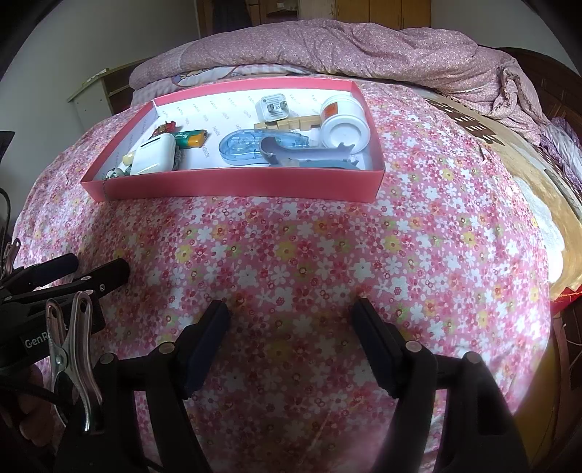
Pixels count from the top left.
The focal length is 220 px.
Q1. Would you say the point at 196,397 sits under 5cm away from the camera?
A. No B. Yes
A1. A.

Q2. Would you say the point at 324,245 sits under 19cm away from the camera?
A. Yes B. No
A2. A.

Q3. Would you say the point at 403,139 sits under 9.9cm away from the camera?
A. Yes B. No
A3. B.

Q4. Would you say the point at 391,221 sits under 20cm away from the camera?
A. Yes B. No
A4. A.

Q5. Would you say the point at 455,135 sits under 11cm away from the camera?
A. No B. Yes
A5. A.

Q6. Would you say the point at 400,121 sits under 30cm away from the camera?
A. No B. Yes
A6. B.

